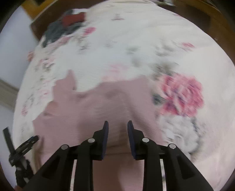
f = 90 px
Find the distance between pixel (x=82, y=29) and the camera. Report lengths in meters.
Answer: 0.449
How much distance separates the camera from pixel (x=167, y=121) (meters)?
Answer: 0.140
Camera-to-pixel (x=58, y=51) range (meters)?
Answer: 0.448
